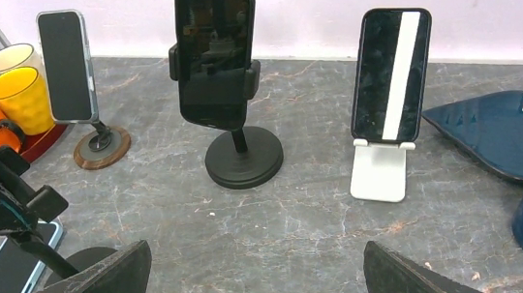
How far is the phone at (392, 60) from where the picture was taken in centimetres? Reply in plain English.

The phone at (392, 60) has a depth from the camera of 42.0 centimetres.

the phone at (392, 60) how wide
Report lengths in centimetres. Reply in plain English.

Width-wise, the phone at (392, 60) comes in at 7.3 centimetres.

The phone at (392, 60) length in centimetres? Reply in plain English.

The maximum extent of the phone at (392, 60) is roughly 14.7 centimetres.

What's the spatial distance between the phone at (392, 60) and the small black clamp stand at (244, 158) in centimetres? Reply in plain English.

From the phone at (392, 60) to the small black clamp stand at (244, 158) it is 22.4 centimetres.

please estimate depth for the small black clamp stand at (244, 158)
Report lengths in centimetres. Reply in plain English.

The small black clamp stand at (244, 158) sits 52.7 centimetres from the camera.

